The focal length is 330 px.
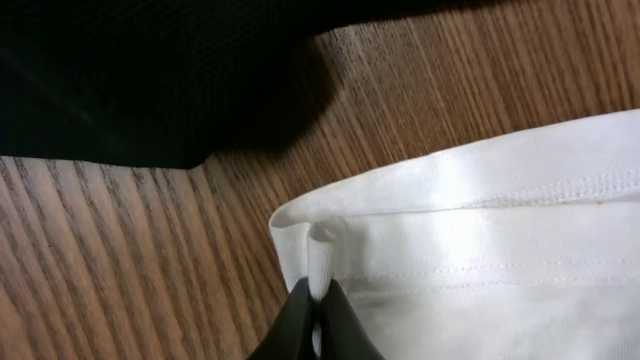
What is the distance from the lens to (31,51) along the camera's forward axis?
43 millimetres

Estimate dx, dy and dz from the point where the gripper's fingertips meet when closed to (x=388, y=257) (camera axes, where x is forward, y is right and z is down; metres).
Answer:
(0.003, 0.022, -0.010)

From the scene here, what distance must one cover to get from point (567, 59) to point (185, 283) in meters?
0.134

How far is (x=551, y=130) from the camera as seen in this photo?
0.318 ft

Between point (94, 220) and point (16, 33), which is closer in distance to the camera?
point (16, 33)

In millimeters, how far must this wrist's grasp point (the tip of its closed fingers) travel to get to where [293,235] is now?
19

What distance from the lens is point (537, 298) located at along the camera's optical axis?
0.103 m

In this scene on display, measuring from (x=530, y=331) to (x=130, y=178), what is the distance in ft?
0.440

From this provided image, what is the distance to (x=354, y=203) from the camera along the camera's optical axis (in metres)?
0.097

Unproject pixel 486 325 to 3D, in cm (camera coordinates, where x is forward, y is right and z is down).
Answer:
(10.3, 5.3, 4.6)

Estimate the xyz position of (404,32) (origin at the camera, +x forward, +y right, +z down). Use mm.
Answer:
(94, 24, -43)

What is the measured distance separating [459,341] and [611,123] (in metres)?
0.081

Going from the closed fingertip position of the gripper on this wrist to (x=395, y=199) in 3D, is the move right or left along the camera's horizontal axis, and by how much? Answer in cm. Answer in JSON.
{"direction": "right", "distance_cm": 2.3}

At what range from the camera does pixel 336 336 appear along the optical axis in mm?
62

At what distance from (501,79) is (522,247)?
2.04 inches

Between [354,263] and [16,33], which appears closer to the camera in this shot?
[16,33]

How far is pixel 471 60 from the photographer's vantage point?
0.095m

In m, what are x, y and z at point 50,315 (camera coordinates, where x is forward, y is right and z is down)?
(0.099, -0.083, 0.041)

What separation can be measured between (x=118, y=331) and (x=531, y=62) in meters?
0.150

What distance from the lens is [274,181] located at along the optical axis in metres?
0.097

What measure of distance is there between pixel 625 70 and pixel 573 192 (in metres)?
0.040

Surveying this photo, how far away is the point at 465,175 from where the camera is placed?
0.318 ft

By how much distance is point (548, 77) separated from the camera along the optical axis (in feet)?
0.316

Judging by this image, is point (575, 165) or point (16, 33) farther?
point (575, 165)
